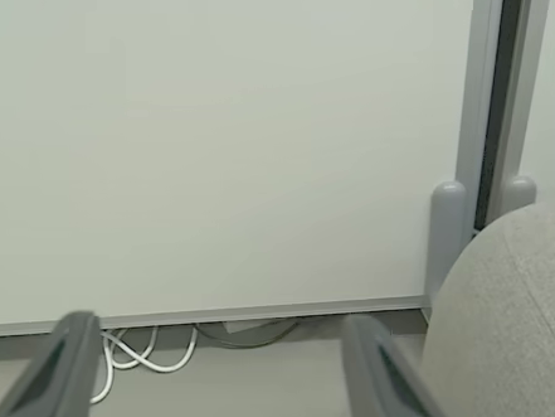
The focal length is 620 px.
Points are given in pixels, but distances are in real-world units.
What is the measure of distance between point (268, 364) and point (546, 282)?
51.8 centimetres

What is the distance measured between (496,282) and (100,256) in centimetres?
52.7

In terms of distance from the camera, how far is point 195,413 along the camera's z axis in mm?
771

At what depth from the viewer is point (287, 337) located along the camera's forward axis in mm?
905

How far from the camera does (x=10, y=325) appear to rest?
0.841 m

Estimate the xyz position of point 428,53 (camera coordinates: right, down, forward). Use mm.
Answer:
(159, -162, 701)

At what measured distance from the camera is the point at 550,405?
1.059ft

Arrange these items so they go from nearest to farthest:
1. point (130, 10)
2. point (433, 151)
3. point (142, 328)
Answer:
point (130, 10) → point (433, 151) → point (142, 328)

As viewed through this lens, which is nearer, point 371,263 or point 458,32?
point 458,32

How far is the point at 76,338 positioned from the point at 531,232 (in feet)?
1.380

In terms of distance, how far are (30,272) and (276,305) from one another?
33.6 cm

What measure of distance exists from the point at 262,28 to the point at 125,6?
0.144 m

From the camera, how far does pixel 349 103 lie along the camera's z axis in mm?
721

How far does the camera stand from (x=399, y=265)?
2.696 ft

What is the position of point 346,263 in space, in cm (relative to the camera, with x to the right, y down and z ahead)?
(9.0, 7.3, 81.6)

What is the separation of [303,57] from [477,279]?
339 millimetres

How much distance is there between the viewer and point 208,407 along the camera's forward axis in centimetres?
77.9

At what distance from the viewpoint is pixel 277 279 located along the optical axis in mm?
823

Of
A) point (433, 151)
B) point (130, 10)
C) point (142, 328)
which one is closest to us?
point (130, 10)

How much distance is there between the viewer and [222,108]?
0.716m

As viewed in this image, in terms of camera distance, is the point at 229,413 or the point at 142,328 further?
the point at 142,328

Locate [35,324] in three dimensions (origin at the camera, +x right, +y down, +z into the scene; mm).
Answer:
(-343, 162, 837)

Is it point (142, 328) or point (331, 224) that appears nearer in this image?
point (331, 224)
